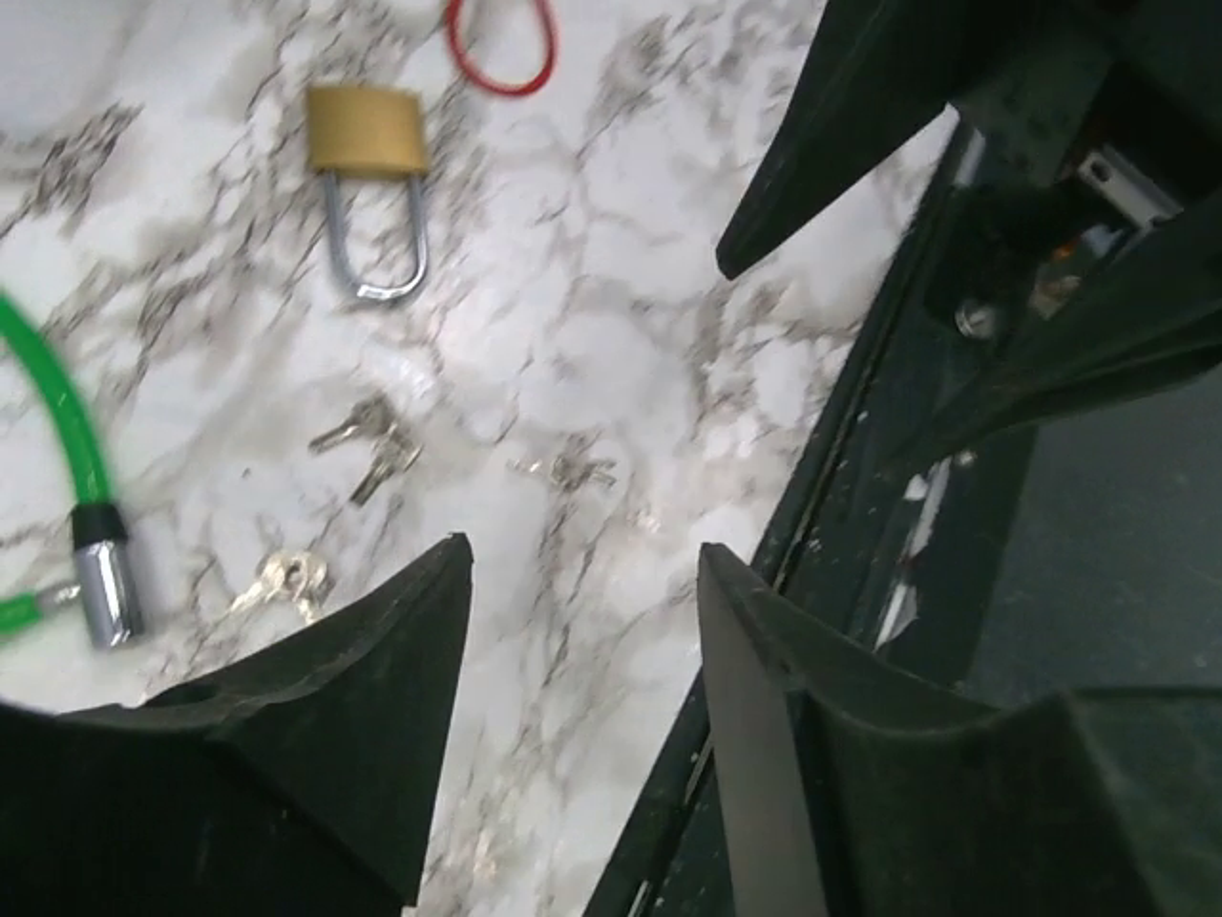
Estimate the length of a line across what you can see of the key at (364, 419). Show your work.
Physical size ≈ 3.4 cm
Endpoints: (321, 434), (392, 410)
Size in the image = √((392 - 321)² + (434 - 410)²) = 75 px
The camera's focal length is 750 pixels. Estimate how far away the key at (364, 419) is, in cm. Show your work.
Distance = focal length × physical size / size in the image = 750 × 3.4 / 75 = 34.0 cm
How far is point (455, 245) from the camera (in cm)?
38.9
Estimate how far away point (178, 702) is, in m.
0.072
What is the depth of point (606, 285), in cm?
41.3
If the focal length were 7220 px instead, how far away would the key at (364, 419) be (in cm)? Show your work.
Distance = focal length × physical size / size in the image = 7220 × 3.4 / 75 = 327.3 cm
